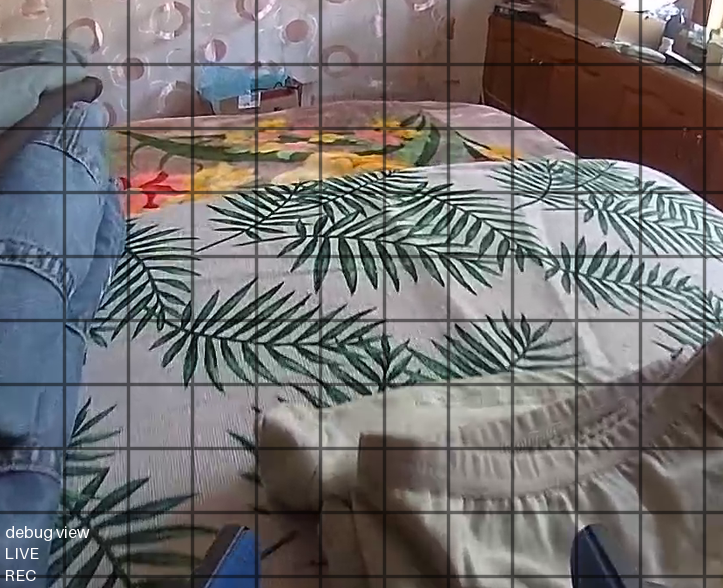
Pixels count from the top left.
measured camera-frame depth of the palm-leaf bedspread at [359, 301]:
0.26 m
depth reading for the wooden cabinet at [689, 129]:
1.27 m
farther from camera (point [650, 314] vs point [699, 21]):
point [699, 21]
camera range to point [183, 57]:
1.74 m
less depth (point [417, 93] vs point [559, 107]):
point [559, 107]
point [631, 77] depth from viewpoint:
1.43 m
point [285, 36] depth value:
1.83 m
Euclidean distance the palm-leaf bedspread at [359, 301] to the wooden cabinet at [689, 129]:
1.44 m
